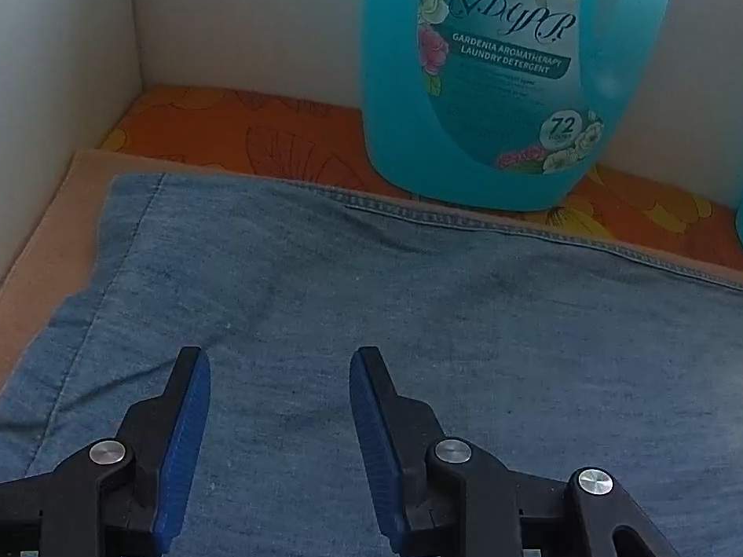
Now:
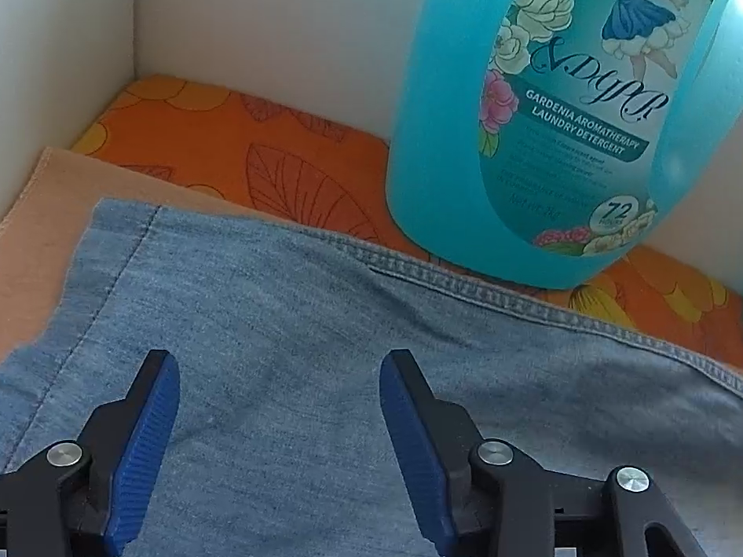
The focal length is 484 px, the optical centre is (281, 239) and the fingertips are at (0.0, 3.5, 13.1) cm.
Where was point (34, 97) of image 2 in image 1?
[64, 107]
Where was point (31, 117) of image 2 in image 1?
[63, 124]
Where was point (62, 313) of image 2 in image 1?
[99, 264]
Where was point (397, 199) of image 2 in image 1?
[375, 153]
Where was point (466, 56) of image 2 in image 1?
[401, 19]
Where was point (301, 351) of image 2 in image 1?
[293, 270]
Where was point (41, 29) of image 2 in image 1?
[63, 53]
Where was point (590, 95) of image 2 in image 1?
[505, 27]
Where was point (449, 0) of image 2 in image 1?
out of view
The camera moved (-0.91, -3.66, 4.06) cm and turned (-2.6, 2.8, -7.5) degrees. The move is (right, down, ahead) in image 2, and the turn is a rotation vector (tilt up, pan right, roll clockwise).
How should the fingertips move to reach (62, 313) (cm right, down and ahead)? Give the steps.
In image 1: (99, 264)
Lens distortion: large, but it mostly cancels out here
Without the rotation = (99, 264) rotated by (2.6, -2.8, 7.5) degrees = (71, 216)
Shift in y = 216 - 313 = -97 px
Pixels from centre = 216 - 239 = -23 px
Depth = (focal length * move down - pixels from centre * move ahead) / shift = (484 * (-3.66) - (-23) * 4.06) / (-97) = (-1771.44 - (-93.38)) / (-97) = -1678.06 / (-97) = 17.3 cm
Right of the camera ≈ -8.5 cm
Down from the camera ≈ 2.8 cm
Offset = (right, down, depth) - fingertips = (-8.5, 2.8, 17.3) - (0.0, 3.5, 13.1) = (-8.5, -0.7, 4.2) cm
Is that point where the fingertips would close? no
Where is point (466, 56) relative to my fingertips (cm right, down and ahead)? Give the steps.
In image 1: (401, 19)
Lens distortion: large, but it mostly cancels out here
Without the rotation = (401, 19) rotated by (2.6, -2.8, 7.5) degrees = (408, 11)
Shift in x = 408 - 466 = -58 px
Pixels from centre = 408 - 281 = 127 px
Depth = (focal length * move right - pixels from centre * move ahead) / shift = (484 * (-0.91) - 127 * 4.06) / (-58) = (-440.44 - 515.62) / (-58) = -956.06 / (-58) = 16.5 cm
Right of the camera ≈ 7.0 cm
Down from the camera ≈ -7.0 cm
Offset = (right, down, depth) - fingertips = (7.0, -7.0, 16.5) - (0.0, 3.5, 13.1) = (7.0, -10.5, 3.4) cm
Is that point where the fingertips would close? no
